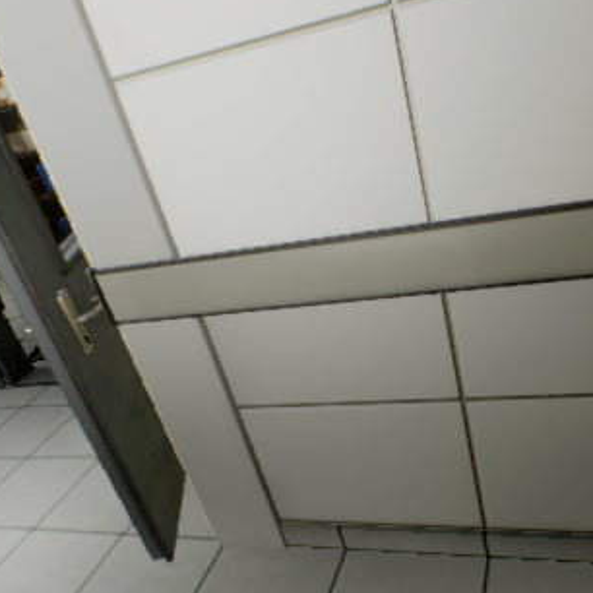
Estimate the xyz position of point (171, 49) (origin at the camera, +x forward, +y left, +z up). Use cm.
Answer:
(158, 29, 58)

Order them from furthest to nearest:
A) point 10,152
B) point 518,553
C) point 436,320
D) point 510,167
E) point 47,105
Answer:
1. point 10,152
2. point 518,553
3. point 47,105
4. point 436,320
5. point 510,167

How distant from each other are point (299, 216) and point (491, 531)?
3.80 ft

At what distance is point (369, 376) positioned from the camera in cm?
179

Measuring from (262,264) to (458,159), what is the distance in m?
0.57

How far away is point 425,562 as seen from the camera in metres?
1.96

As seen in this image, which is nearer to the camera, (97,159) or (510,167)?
(510,167)

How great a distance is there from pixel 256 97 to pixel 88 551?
1952mm

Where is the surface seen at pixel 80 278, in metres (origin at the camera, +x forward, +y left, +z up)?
(2.27, 0.75, 0.05)

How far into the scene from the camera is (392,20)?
1.37 meters

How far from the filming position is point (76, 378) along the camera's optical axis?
78.5 inches

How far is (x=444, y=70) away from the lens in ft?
4.50

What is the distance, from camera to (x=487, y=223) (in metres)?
1.42

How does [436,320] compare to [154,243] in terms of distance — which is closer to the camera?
[436,320]

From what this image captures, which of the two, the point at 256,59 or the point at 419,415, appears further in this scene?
the point at 419,415

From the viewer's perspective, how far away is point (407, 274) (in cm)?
155

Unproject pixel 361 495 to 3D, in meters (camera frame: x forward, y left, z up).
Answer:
(2.00, -0.22, -0.67)

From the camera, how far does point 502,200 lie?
1.44m

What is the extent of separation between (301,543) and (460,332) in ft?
3.51

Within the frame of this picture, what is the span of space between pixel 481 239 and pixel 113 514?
2.07 metres

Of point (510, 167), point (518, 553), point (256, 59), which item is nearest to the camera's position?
point (510, 167)

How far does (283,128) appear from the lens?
5.12 feet

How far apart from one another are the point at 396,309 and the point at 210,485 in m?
1.01
